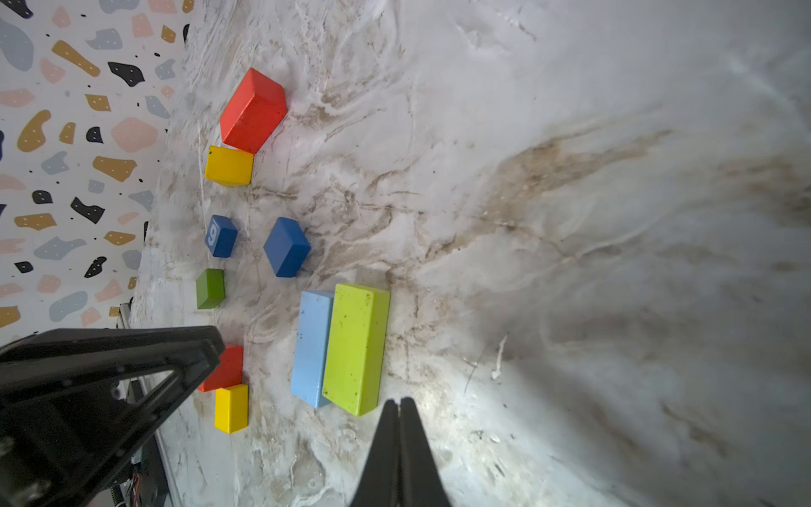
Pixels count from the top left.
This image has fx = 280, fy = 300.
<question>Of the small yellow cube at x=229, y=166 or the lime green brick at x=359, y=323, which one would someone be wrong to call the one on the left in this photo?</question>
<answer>the lime green brick</answer>
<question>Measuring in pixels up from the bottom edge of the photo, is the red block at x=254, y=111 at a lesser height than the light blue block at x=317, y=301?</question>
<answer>no</answer>
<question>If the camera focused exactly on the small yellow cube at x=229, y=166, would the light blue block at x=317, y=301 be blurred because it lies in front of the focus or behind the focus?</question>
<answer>in front of the focus</answer>
